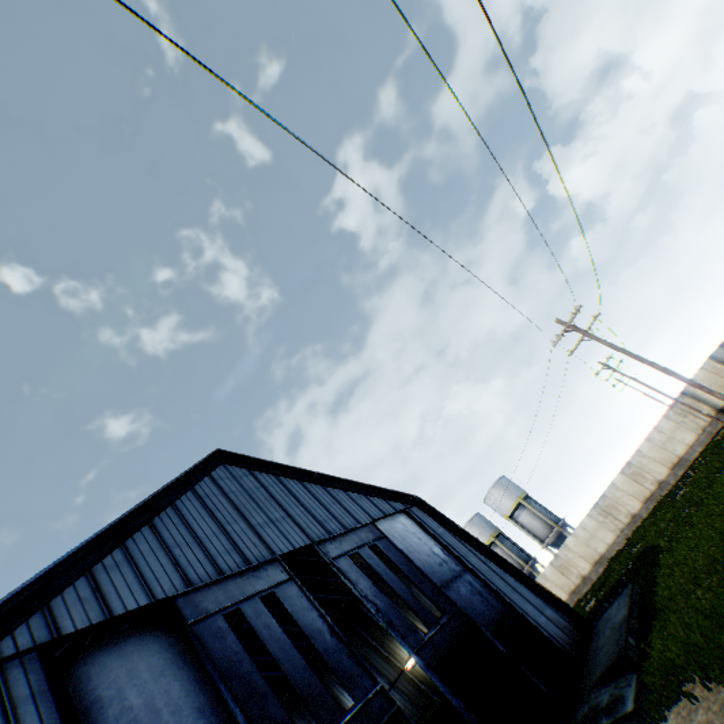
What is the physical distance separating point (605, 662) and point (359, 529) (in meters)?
10.8

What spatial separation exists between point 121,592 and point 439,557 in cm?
1564

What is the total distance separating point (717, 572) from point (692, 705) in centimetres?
543

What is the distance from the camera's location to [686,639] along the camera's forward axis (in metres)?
13.0

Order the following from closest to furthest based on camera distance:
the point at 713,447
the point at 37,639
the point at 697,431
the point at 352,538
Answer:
the point at 37,639 → the point at 352,538 → the point at 713,447 → the point at 697,431

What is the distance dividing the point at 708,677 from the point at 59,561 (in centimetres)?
1710

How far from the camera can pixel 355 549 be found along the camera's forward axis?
19138 millimetres

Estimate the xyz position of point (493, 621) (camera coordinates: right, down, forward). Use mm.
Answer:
(5906, 11942, 19845)

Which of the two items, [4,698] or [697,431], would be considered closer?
[4,698]

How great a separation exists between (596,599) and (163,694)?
2996 cm

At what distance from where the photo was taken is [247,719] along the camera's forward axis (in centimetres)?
1043

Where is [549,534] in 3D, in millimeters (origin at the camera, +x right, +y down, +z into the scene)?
(20283, 19225, 48482)

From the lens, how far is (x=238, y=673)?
37.3 feet

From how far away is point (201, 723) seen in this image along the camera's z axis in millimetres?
10378

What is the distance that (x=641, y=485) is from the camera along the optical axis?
130 ft

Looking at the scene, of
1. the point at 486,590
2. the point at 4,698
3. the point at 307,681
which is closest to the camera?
the point at 4,698

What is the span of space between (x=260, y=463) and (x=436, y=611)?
49.3 ft

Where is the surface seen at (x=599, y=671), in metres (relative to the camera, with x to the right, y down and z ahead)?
(9.03, 12.00, 16.94)

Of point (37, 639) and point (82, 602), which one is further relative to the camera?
point (82, 602)

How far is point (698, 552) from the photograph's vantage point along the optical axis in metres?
17.7

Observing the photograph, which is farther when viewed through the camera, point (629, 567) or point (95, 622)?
point (629, 567)

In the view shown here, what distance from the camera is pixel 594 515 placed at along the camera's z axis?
1621 inches

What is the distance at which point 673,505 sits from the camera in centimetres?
3106
